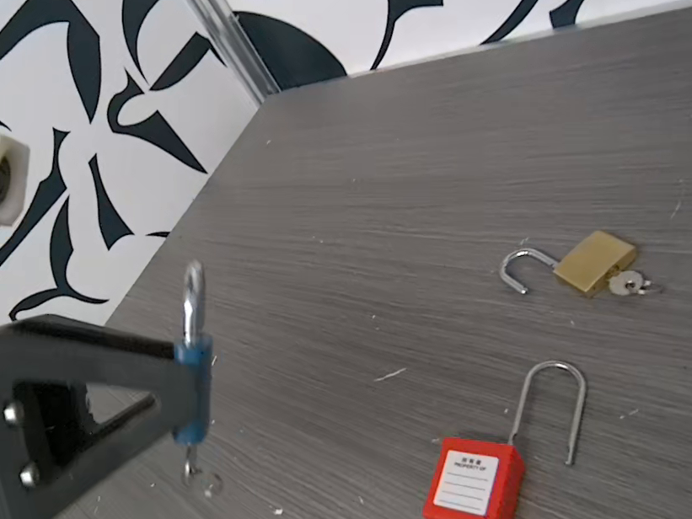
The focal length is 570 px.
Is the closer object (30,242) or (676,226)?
(676,226)

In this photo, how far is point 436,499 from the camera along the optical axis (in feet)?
0.999

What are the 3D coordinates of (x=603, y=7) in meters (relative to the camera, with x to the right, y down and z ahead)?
(0.213, -0.200, 0.582)

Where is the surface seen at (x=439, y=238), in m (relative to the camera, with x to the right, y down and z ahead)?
(0.067, -0.013, 0.471)

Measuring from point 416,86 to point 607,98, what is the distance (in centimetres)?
20.6

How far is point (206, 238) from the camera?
0.672 m

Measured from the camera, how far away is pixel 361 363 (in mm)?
423

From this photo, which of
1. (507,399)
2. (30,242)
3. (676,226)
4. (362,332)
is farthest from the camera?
(30,242)

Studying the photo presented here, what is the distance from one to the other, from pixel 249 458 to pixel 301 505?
65mm

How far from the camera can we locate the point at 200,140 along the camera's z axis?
0.838m

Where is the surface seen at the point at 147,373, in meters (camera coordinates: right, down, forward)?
(-0.070, 0.037, 0.186)

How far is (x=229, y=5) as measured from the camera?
82.0 cm

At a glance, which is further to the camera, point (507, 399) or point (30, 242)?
point (30, 242)

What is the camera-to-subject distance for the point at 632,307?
0.355m

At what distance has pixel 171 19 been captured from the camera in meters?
0.793

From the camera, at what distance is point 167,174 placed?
31.67 inches

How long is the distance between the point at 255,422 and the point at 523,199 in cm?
25.3

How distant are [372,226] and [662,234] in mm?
218

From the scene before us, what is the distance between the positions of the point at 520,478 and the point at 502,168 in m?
0.249

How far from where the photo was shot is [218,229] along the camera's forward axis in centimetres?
67.2

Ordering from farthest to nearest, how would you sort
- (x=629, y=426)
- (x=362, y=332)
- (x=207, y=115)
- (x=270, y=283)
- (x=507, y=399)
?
(x=207, y=115), (x=270, y=283), (x=362, y=332), (x=507, y=399), (x=629, y=426)

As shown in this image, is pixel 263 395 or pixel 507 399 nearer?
pixel 507 399

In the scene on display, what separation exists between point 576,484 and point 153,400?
0.722 ft
